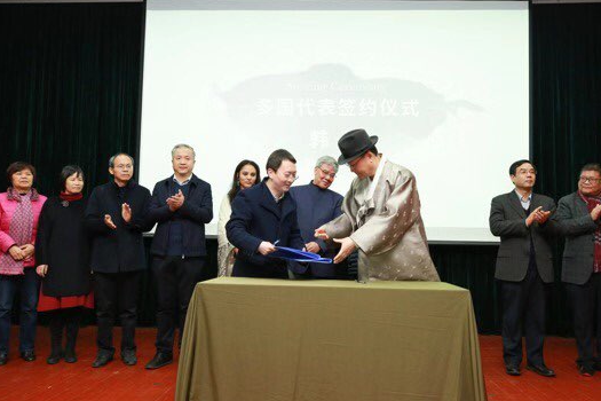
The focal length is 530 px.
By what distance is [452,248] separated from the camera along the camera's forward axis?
5.51 metres

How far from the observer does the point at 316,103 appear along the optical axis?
5121 millimetres

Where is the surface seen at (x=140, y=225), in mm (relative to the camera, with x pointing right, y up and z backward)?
(-1187, -183, -3939)

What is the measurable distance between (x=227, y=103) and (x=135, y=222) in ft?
5.83

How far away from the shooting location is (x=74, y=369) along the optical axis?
12.4 feet

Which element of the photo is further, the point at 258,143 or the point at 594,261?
the point at 258,143

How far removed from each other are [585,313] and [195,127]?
375 cm

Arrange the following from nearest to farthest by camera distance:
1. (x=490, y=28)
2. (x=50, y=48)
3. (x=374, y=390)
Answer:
1. (x=374, y=390)
2. (x=490, y=28)
3. (x=50, y=48)

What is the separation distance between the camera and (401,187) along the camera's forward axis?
2592mm

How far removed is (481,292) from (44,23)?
5675 millimetres

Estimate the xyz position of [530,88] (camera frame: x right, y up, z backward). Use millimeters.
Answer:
(2181, 1057, -4984)

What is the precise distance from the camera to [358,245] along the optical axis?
2487 millimetres

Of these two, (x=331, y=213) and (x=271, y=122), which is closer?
(x=331, y=213)

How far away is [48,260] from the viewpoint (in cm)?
393

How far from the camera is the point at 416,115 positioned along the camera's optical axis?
200 inches

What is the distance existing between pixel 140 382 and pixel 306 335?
1676mm

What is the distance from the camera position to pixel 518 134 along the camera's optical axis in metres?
5.01

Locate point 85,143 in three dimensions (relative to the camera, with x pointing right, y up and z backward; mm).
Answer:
(-2386, 628, -5927)

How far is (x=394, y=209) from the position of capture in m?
2.54

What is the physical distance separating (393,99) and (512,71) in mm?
1169

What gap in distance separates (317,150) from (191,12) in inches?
74.3

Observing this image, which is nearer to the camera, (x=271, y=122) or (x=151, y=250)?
(x=151, y=250)

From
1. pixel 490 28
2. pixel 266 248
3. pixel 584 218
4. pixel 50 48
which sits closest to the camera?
pixel 266 248
